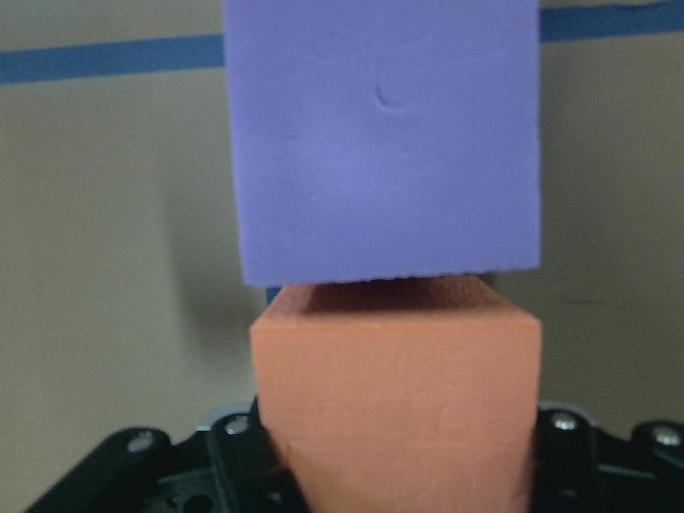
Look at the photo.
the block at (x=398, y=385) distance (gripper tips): 5.9 centimetres
